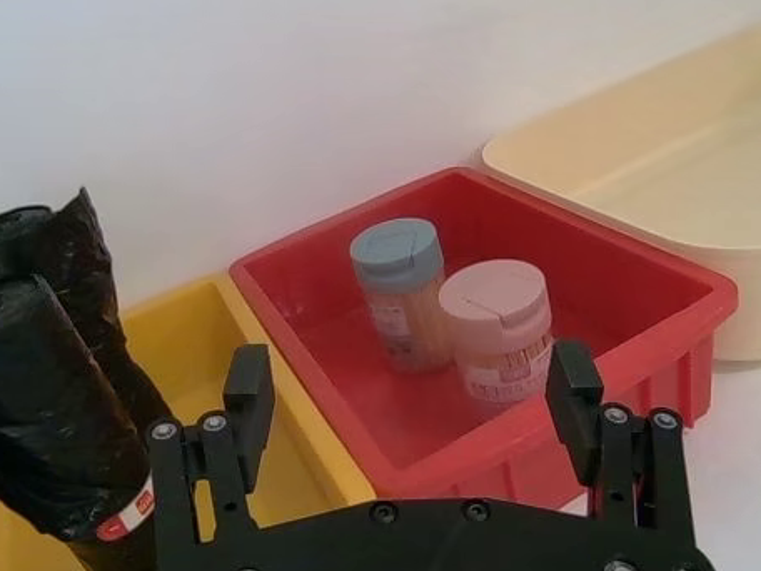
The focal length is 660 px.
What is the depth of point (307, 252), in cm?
43.1
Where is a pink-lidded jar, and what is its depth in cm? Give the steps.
Location: (494, 301)
Edges: (455, 345), (552, 319)
Size in pixels = √((552 - 455)² + (345 - 319)²) = 100 px
Real size ≈ 4.4 cm
Depth = focal length · real size / size in pixels = 660 · 4.4 / 100 = 29.0 cm
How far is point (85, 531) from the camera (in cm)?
22.9
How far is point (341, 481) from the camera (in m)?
0.234
